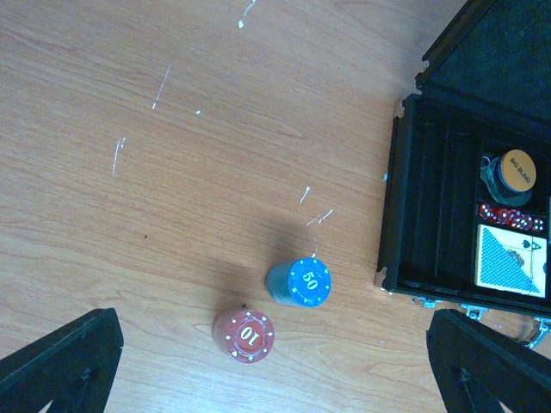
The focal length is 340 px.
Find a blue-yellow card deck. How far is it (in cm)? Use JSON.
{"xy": [511, 258], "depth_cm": 35.5}
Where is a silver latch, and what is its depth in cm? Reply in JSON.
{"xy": [475, 310], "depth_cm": 33.9}
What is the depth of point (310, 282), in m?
0.264
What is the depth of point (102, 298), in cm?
27.6
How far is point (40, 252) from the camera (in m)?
0.269
